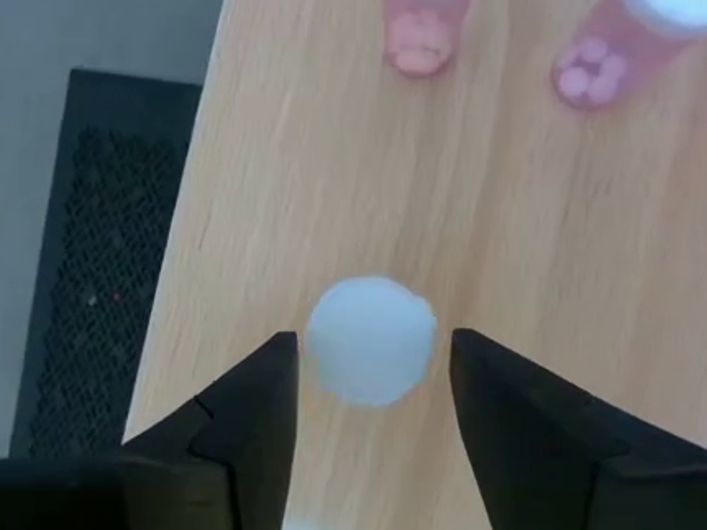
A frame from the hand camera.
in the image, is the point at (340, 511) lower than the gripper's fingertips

yes

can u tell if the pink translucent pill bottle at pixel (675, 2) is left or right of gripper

right

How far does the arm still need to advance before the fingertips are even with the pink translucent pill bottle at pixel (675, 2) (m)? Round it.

0.02 m

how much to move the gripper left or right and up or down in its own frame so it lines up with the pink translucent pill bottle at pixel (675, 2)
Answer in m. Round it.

right: 0.06 m; up: 0.07 m

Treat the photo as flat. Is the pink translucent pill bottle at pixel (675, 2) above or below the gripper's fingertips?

above

